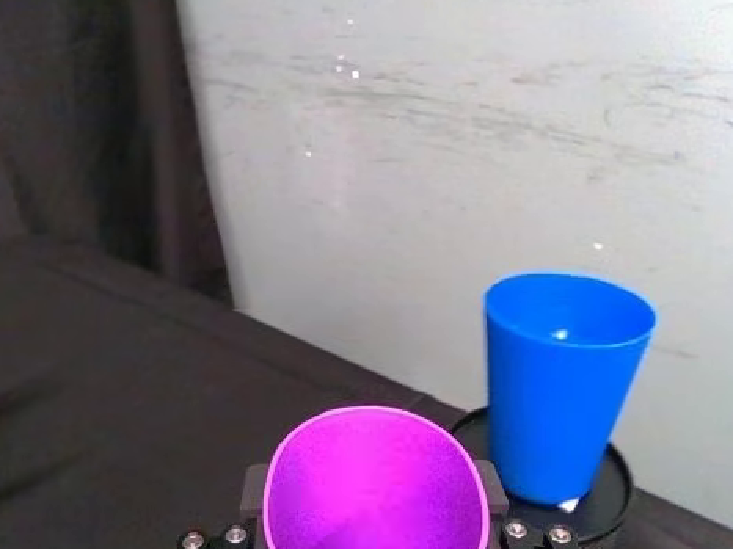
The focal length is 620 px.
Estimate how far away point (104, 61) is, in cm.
80.3
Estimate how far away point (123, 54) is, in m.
0.82
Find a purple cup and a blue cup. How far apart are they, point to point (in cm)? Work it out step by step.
Purple cup: at (372, 504), depth ≈ 16.9 cm
Blue cup: at (562, 378), depth ≈ 22.0 cm
Offset in the image plane ≈ 7.7 cm
Depth offset = 22.0 - 16.9 = 5.1 cm
Total distance = sqrt(offset in the image plane^2 + depth offset^2) = sqrt(7.7^2 + 5.1^2) = 9.2 cm
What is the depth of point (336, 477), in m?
0.17
